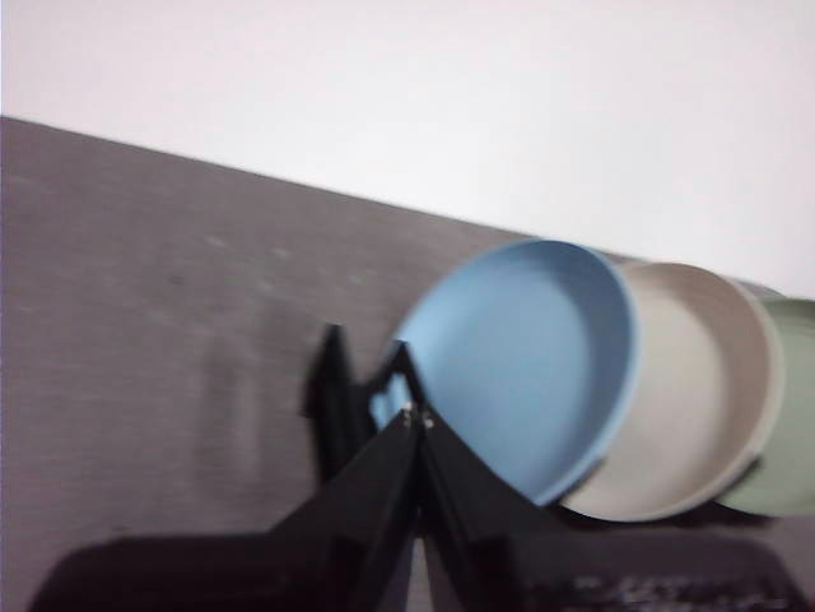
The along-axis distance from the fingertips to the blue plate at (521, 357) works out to 249 mm.
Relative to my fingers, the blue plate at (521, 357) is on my right.
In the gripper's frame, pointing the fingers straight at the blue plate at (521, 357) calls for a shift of 73 mm right and 102 mm down.
